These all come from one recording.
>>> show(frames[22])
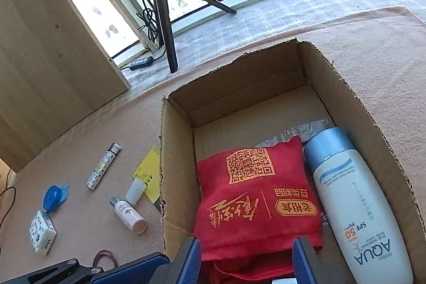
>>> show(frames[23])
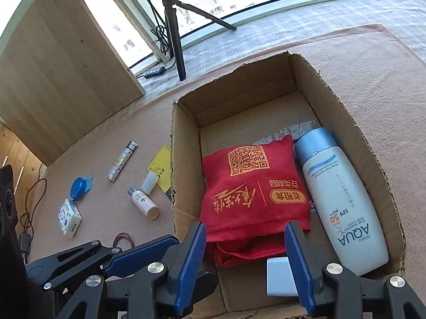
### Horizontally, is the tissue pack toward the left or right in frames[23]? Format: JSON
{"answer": "left"}

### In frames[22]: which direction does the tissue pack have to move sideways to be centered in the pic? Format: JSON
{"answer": "right"}

